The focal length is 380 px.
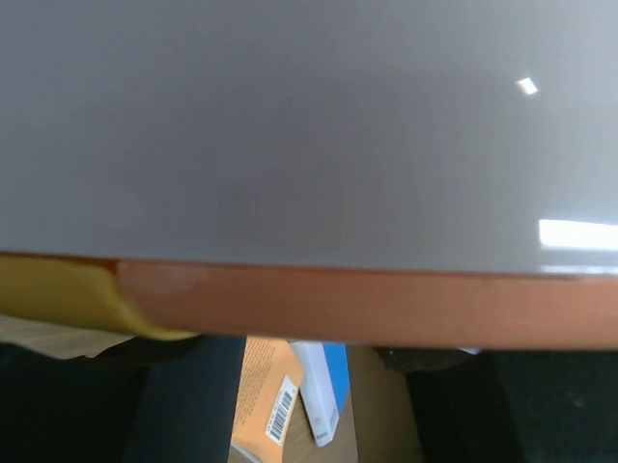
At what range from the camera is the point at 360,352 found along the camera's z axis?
0.08 metres

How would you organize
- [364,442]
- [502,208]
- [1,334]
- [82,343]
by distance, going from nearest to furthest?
[502,208], [364,442], [1,334], [82,343]

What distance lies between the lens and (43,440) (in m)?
0.04

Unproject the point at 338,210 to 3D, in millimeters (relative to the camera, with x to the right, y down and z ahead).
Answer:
(2, -2, 26)

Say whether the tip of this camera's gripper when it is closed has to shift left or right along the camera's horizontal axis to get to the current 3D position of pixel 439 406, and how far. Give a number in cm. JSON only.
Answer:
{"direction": "right", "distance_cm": 2.0}

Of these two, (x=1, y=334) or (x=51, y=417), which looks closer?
(x=51, y=417)

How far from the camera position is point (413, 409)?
0.161ft

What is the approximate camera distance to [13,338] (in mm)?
178

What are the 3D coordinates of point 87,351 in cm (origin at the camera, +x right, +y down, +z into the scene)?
(-12.7, 6.5, 21.2)

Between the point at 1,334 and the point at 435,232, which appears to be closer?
the point at 435,232

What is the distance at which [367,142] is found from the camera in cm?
2.6

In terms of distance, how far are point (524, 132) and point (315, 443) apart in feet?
1.82

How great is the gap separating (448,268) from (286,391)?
0.39m

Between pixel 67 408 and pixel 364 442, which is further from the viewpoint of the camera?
pixel 364 442

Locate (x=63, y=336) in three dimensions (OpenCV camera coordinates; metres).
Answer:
(-0.132, 0.053, 0.199)

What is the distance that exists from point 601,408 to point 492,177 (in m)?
0.02

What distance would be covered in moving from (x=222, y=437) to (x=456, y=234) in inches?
3.58

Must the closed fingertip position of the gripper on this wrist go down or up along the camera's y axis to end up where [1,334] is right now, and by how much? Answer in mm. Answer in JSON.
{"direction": "down", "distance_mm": 27}

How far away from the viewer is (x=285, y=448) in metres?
0.43

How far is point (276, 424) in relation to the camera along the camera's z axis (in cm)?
35.8

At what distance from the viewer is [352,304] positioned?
0.03 m

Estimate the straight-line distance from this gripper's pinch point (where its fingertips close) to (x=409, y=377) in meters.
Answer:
0.11

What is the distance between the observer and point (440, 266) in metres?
0.03

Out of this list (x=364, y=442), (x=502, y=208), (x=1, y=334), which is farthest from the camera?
(x=1, y=334)

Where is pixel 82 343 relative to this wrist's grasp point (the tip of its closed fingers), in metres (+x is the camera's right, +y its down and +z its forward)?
(-0.121, 0.041, 0.060)
